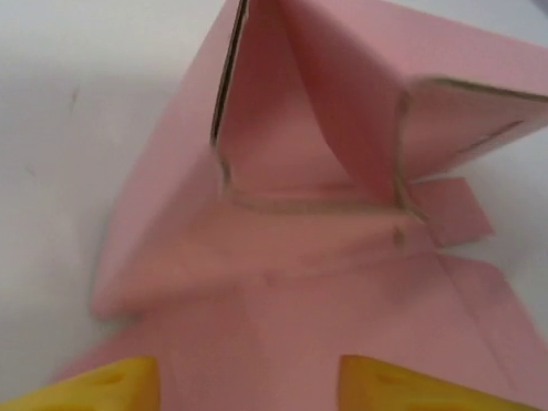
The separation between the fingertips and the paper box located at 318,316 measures 6.6 centimeters.
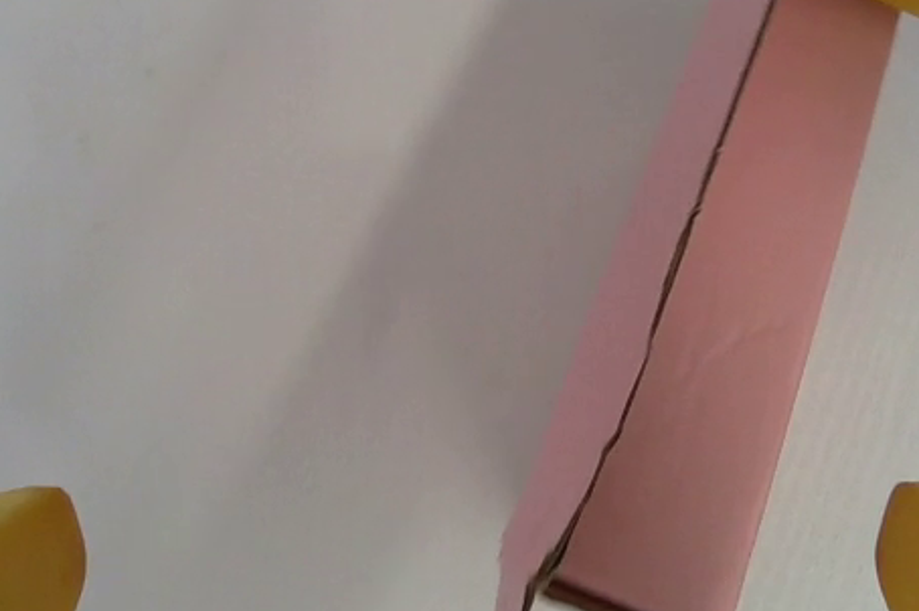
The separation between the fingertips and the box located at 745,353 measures 9.8 centimeters.
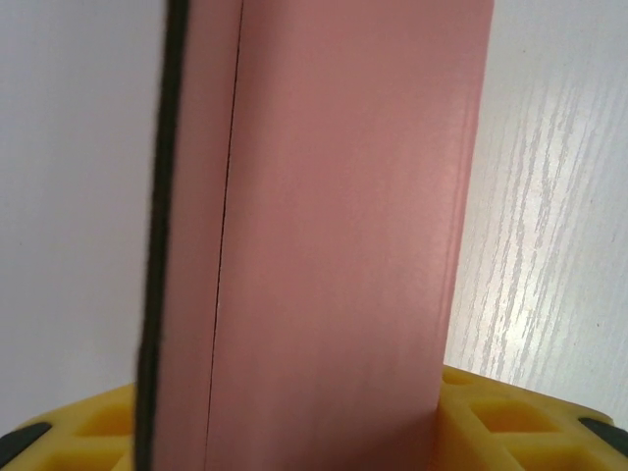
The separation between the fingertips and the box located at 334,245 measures 4.9 centimeters.
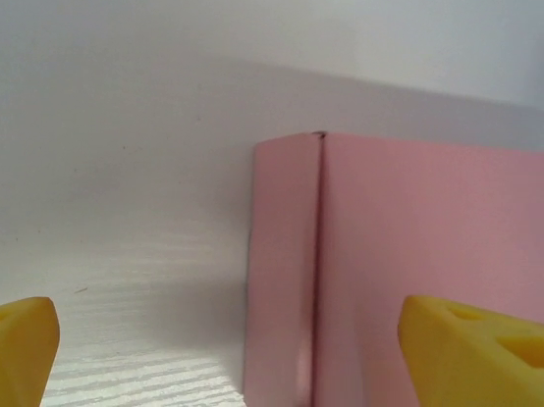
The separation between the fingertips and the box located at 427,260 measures 6.0 centimeters.
